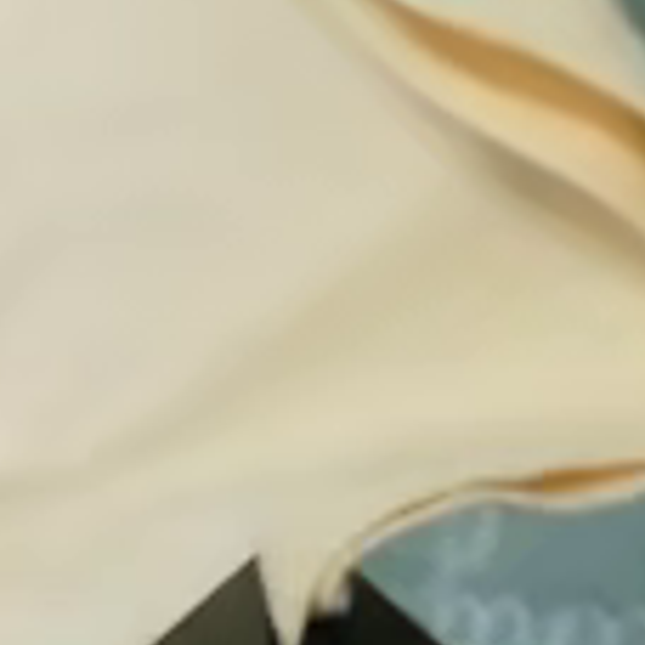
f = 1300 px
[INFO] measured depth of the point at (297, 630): 18.5 centimeters
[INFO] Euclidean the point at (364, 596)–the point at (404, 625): 1.1 centimeters
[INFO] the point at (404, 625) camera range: 16.3 centimeters
